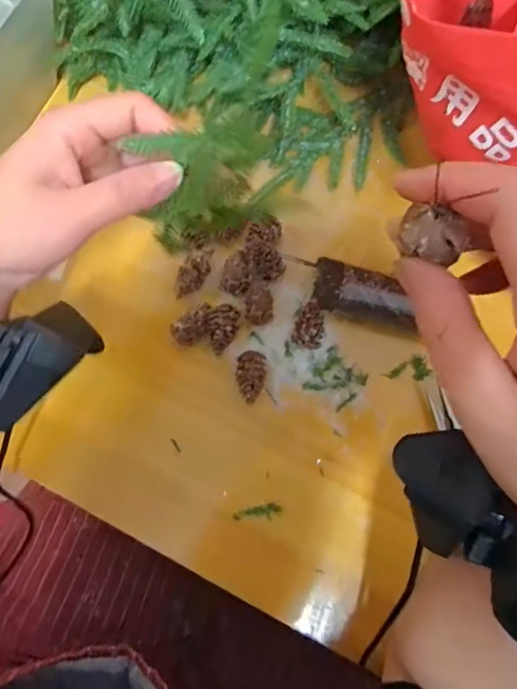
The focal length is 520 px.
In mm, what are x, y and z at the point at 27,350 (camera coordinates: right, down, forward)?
(-119, 3, 266)

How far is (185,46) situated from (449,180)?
33.8 centimetres

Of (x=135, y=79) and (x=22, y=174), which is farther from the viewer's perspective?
(x=135, y=79)

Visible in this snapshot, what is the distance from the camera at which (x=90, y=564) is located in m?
0.414

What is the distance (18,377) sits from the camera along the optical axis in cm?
27.2

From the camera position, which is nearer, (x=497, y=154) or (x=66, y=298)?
(x=497, y=154)

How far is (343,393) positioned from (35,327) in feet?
0.710

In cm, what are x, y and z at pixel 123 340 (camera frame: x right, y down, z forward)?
(-10.3, -0.3, 39.5)

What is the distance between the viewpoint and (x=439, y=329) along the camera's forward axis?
158mm

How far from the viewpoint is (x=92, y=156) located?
0.232 metres

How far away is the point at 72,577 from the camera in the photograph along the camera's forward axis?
0.411 metres

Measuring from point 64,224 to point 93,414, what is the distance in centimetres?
20.3

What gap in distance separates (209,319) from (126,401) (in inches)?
3.58

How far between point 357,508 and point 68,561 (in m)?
0.228

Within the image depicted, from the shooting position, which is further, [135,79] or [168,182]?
[135,79]

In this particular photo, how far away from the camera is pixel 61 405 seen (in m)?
0.386

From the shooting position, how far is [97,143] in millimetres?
229

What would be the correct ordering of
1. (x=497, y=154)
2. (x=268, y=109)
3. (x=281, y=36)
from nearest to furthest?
(x=497, y=154)
(x=281, y=36)
(x=268, y=109)

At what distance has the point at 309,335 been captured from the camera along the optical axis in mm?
367

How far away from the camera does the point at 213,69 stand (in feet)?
1.322

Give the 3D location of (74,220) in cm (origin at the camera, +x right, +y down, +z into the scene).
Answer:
(-8.0, -5.4, 22.0)

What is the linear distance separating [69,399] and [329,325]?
202mm

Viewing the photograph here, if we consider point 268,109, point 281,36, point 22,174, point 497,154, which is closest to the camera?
point 22,174
